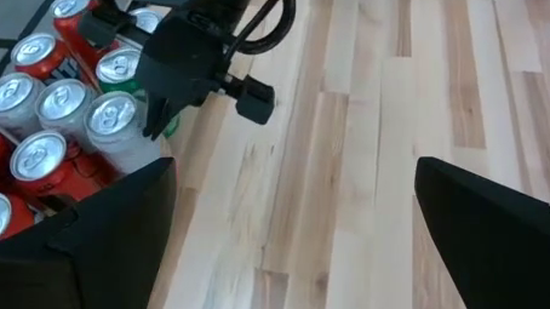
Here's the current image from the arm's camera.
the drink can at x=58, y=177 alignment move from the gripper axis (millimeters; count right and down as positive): [-199, 132]
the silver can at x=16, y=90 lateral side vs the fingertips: left
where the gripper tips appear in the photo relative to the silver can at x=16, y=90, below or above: below
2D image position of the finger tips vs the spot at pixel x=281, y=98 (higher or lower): lower
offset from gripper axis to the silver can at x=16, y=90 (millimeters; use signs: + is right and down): [-279, 74]
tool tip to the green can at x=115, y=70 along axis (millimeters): 312
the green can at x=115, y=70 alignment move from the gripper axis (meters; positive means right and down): [-0.17, 0.05]
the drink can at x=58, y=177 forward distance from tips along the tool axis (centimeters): 22
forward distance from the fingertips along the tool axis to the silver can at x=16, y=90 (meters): 0.31
